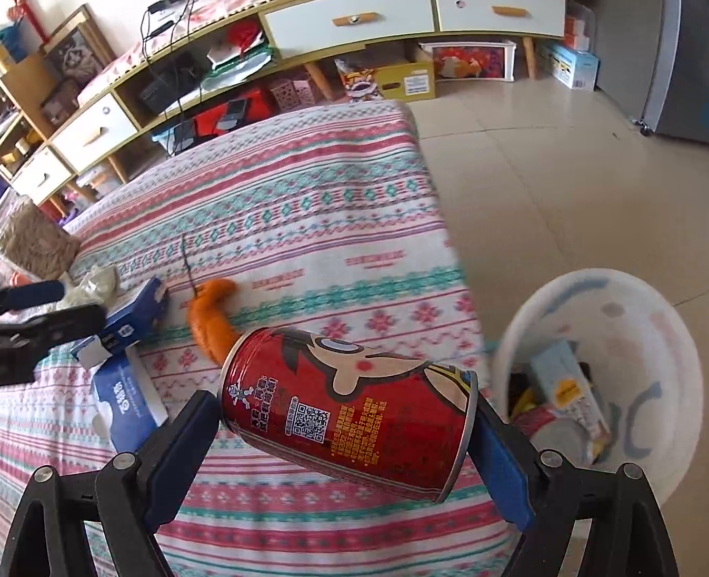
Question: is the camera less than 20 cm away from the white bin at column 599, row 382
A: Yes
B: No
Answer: B

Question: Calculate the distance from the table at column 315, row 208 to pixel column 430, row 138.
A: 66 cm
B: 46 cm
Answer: A

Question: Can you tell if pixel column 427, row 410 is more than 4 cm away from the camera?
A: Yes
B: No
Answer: A

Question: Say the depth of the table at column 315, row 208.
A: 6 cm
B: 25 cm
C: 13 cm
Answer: B

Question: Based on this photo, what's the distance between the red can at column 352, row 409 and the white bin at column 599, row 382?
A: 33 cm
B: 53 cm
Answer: A

